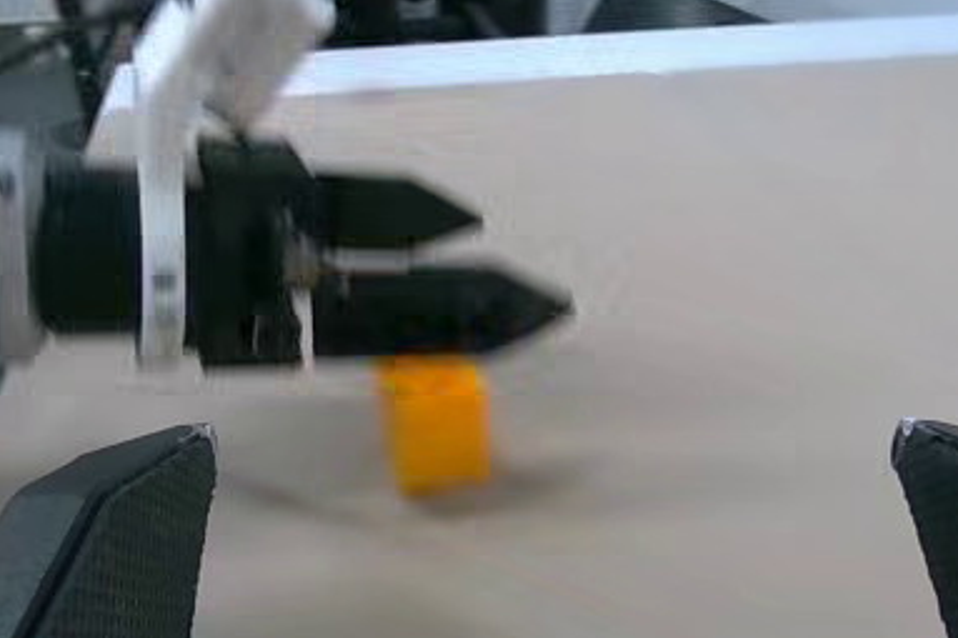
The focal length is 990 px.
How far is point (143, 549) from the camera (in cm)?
8.2
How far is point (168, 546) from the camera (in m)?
0.089
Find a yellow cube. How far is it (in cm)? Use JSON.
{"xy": [438, 419], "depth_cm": 30.6}
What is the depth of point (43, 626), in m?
0.063
